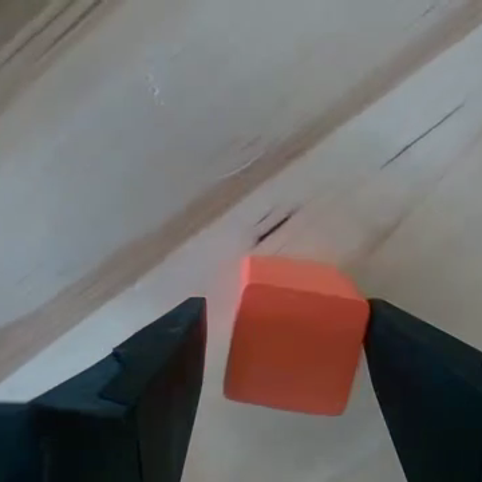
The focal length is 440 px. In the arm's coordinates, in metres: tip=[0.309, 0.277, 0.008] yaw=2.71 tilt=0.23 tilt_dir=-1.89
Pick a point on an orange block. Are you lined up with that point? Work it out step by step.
Orange block: at (301, 316)
Where the gripper would land: (293, 320)
Gap right in the picture ≈ 0.001 m
Gap up in the picture ≈ 0.004 m
Picture right, in the arm's axes = (cos(yaw), sin(yaw)) = (cos(2.71), sin(2.71)) = (-0.908, 0.418)
Picture up, in the arm's axes = (-sin(yaw), cos(yaw)) = (-0.418, -0.908)
Move = gap right × picture right + gap up × picture up = 0.001 × (-0.908, 0.418) + 0.004 × (-0.418, -0.908) = (-0.003, -0.003) m
Goal = tip + move = (0.309, 0.277) + (-0.003, -0.003) = (0.306, 0.274) m
Length of the move = √((-0.003)² + (-0.003)²) = 0.004 m
Lined up (within 0.02 m)? 0.004 < 0.02, so yes
